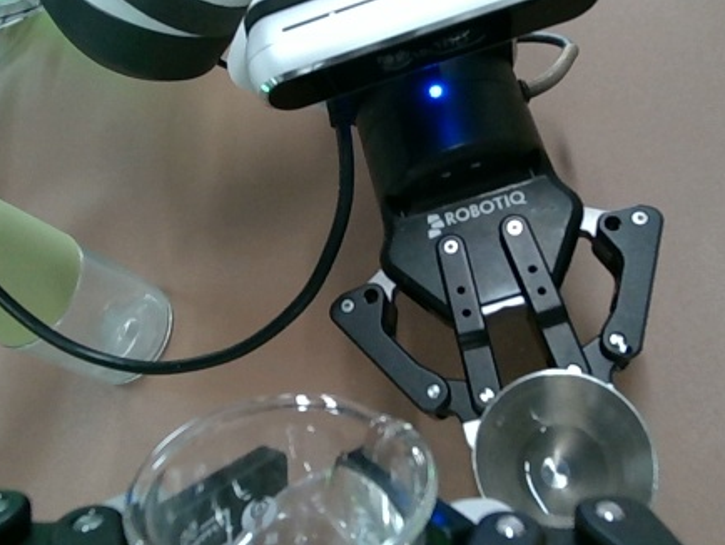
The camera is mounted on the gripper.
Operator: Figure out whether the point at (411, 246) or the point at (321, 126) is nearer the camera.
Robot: The point at (411, 246)
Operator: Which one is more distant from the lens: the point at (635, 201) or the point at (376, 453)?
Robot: The point at (635, 201)
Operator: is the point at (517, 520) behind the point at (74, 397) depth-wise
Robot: No
